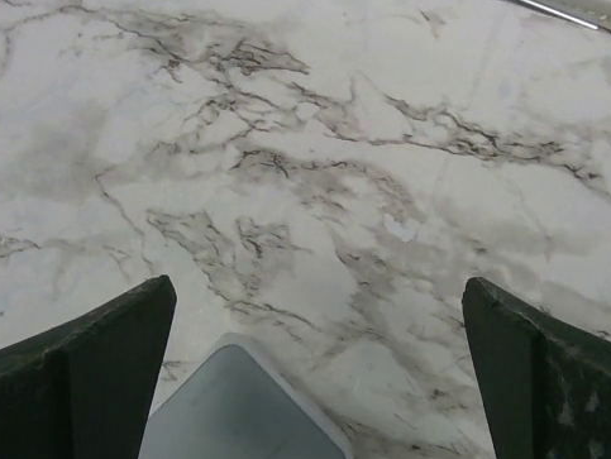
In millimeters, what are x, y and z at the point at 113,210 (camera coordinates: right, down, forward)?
(-87, -9, 231)

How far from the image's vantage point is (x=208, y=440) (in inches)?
7.86

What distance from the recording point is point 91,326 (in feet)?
0.35

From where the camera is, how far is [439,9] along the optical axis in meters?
0.24

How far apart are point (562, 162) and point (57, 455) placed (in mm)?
214

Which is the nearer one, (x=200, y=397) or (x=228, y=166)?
(x=200, y=397)

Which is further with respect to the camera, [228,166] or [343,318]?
[228,166]

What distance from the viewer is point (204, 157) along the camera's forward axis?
233mm

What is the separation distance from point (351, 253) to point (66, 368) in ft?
0.45

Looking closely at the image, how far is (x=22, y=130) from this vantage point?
0.25 meters

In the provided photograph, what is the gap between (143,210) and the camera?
0.23 metres

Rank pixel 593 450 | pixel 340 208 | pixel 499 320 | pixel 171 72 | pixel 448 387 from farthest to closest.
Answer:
pixel 171 72
pixel 340 208
pixel 448 387
pixel 499 320
pixel 593 450

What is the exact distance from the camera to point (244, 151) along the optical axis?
0.23m

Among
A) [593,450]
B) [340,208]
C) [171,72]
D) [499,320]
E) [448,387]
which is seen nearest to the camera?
[593,450]

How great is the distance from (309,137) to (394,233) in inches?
2.35

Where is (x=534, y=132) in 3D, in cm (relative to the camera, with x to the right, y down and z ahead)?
(10.5, -4.5, 22.0)

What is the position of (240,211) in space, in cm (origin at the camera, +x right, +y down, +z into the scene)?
(-2.9, -0.8, 22.4)

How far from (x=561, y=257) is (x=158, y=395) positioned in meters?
0.18

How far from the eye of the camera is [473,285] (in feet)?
0.45

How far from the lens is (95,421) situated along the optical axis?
105mm

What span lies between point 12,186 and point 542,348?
239 mm

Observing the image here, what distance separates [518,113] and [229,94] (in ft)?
0.45
